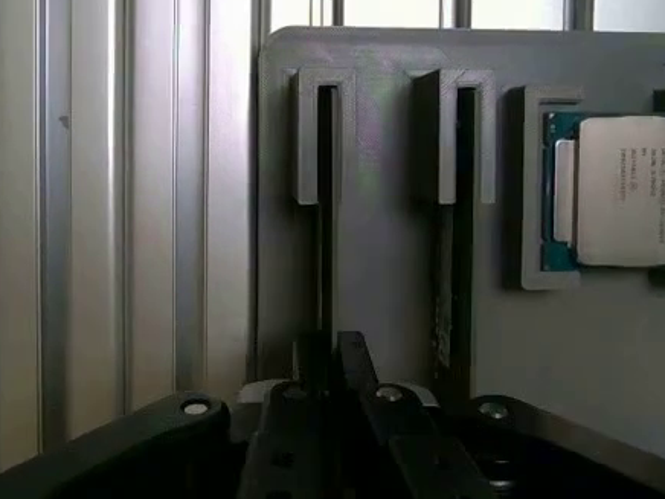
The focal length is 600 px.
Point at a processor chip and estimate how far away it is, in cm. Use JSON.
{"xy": [639, 164], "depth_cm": 16.6}
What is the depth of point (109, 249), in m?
0.181
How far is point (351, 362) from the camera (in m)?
0.128
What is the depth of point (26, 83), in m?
0.178
